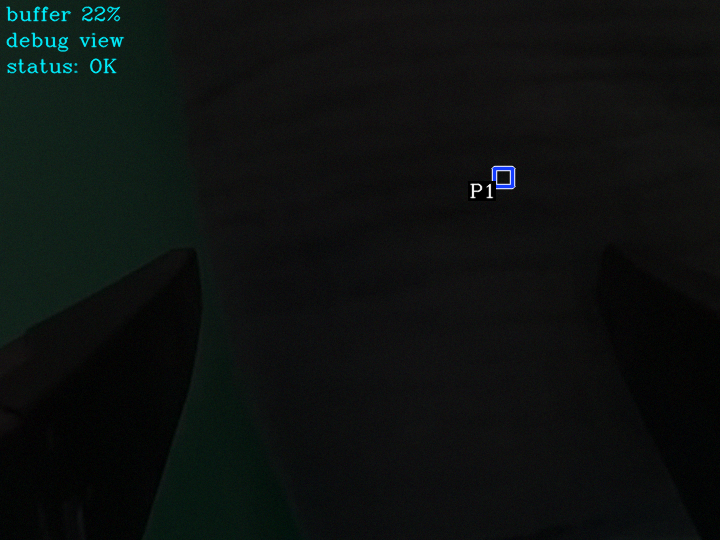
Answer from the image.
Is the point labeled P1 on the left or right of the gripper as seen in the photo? right
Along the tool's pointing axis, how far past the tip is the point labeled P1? 0.7 centimetres
